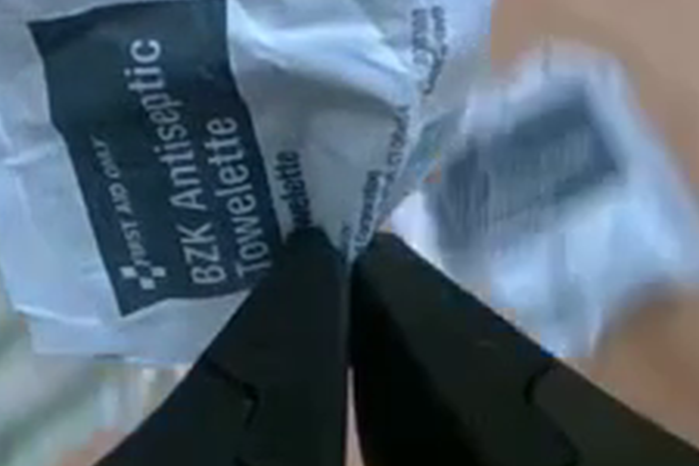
Query: With the gripper opened to 4 centimeters, will the dark printed label located at (150, 110) fit between the fingers? Answer yes or no.
Result: Yes
